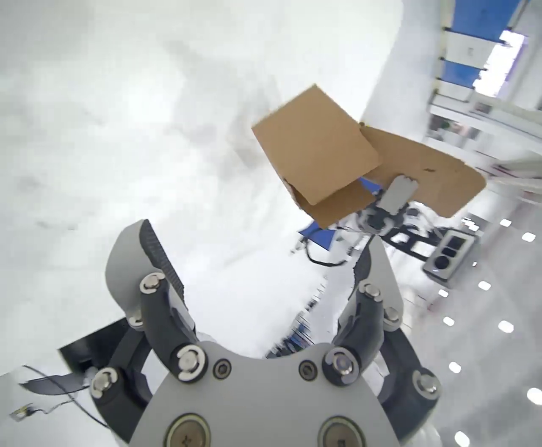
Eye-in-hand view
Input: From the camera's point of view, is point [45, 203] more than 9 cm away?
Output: Yes.
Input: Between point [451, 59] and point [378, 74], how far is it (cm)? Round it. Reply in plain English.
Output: My estimate is 520 cm.
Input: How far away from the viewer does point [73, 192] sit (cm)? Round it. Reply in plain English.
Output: The camera is 15 cm from point [73, 192].
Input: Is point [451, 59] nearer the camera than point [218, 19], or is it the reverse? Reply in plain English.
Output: Point [218, 19] is nearer.
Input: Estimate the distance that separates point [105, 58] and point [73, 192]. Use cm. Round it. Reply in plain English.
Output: Looks like 10 cm.
